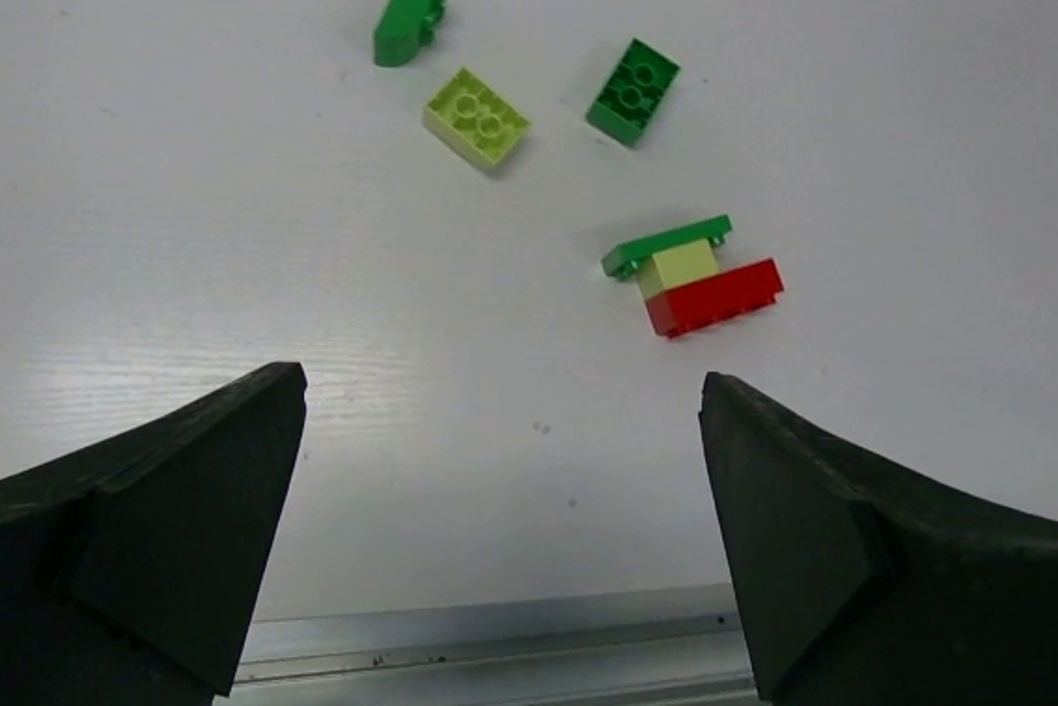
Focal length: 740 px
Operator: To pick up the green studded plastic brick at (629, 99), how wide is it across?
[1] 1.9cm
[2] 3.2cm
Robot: [2] 3.2cm
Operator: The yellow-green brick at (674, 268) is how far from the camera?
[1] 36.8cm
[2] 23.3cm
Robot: [1] 36.8cm
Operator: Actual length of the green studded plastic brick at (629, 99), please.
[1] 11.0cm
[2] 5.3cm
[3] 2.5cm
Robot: [2] 5.3cm
